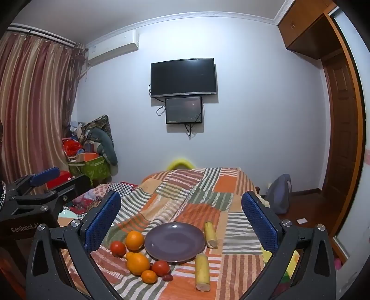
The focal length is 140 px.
Query: Okay, pixel (63, 141) versus the empty purple plate located at (175, 242): which one's closer to the camera?
Result: empty purple plate located at (175, 242)
Query: What distance separates the grey bag located at (278, 194) from the camera? I need it in cm.
Result: 122.8
Query: Work out how far pixel (107, 135) is from the camera's viewpoint. I need it in cm.
Result: 168.9
Query: Tell me the distance between the camera and pixel (143, 255). I need it in cm.
Result: 28.9
Query: What's the z-distance of pixel (177, 259) from the camera? I need it in cm.
Result: 31.6
Query: Distance of pixel (119, 110) relative to the empty purple plate located at (175, 242)? I need it in cm.
Result: 171.7
